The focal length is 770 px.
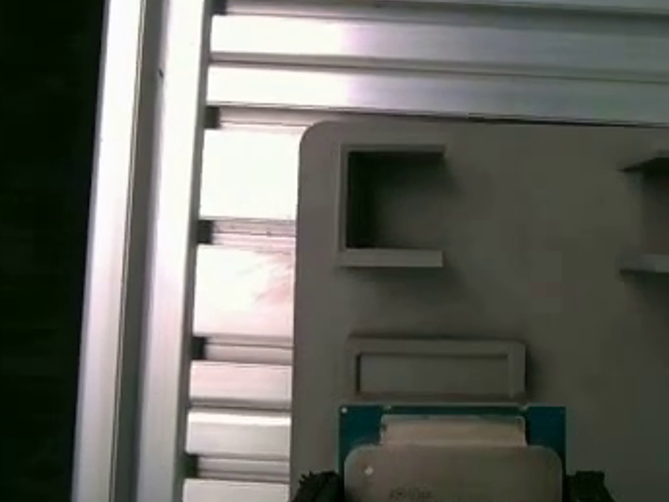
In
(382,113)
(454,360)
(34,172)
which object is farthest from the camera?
(34,172)

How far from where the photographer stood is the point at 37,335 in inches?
44.54

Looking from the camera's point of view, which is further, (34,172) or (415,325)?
(34,172)

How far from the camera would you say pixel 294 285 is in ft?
0.873

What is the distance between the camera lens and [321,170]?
10.36 inches

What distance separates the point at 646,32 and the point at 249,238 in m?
0.157

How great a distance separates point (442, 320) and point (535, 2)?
0.115 meters

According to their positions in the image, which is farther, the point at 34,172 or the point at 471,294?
the point at 34,172

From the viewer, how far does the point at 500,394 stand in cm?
24.6

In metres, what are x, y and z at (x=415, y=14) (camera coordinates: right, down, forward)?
(0.028, -0.083, 0.266)

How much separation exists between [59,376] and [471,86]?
993 mm

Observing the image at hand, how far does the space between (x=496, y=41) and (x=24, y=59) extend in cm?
101.7

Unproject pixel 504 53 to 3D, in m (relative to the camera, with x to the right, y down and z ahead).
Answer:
(0.060, -0.069, 0.262)

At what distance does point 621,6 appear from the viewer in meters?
0.257

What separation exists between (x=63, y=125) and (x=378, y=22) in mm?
948

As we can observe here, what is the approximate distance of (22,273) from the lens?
1.133 metres

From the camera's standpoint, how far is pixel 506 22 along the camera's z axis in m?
0.262

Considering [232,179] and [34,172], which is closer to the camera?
[232,179]

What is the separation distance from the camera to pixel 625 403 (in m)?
0.253

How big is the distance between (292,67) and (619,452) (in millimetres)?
172

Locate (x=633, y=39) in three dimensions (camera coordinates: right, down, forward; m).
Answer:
(0.105, -0.074, 0.258)

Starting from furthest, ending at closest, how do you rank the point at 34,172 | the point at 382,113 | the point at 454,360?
1. the point at 34,172
2. the point at 382,113
3. the point at 454,360

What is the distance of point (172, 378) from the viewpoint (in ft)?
0.900
